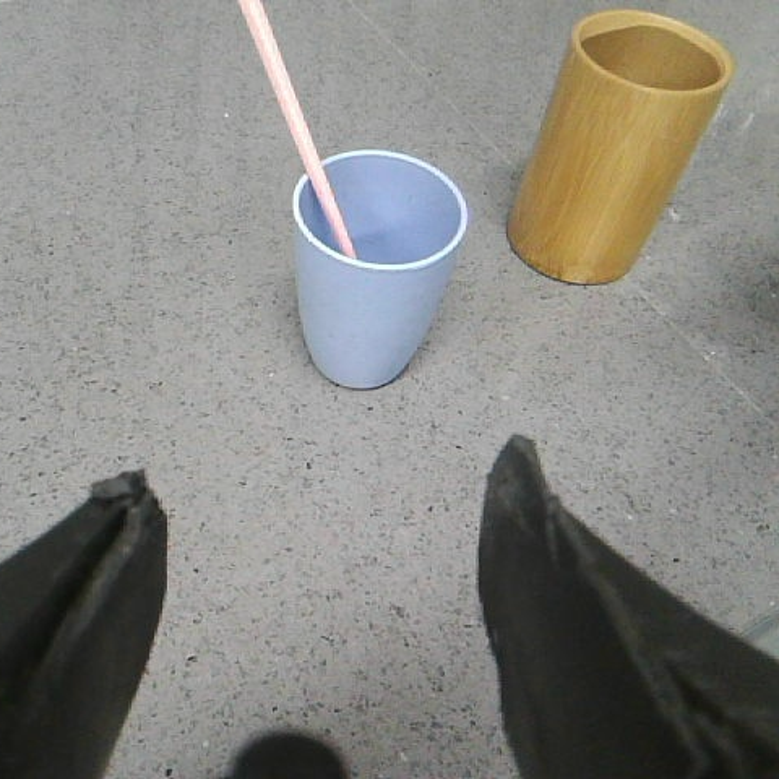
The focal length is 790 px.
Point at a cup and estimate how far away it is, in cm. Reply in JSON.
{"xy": [369, 307], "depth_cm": 35.2}
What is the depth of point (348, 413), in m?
0.412
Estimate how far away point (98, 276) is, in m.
0.460
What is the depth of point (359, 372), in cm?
40.3
